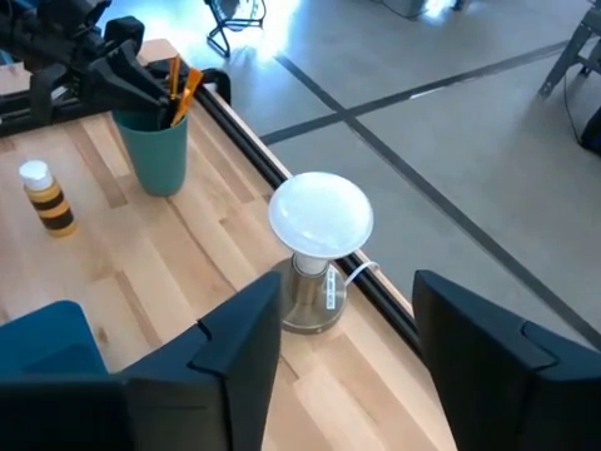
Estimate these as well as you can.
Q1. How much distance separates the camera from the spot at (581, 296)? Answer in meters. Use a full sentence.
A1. Seen from the camera, the spot at (581, 296) lies at a depth of 1.646m.

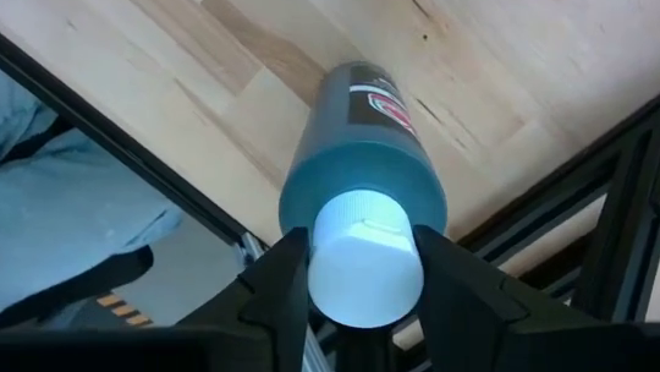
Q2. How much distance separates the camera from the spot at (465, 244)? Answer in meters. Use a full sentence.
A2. Seen from the camera, the spot at (465, 244) lies at a depth of 0.271m.

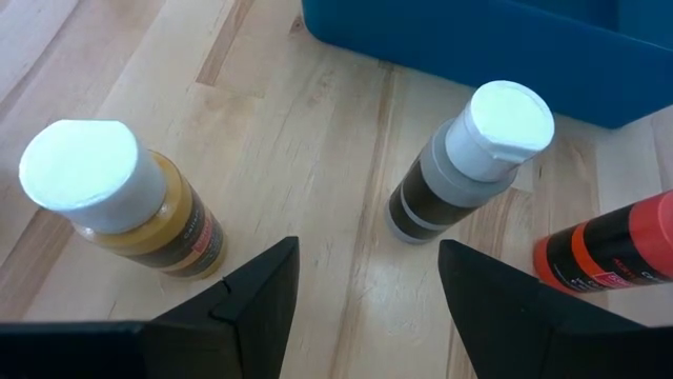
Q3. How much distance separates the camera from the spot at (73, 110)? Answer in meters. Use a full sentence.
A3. Seen from the camera, the spot at (73, 110) lies at a depth of 0.196m.

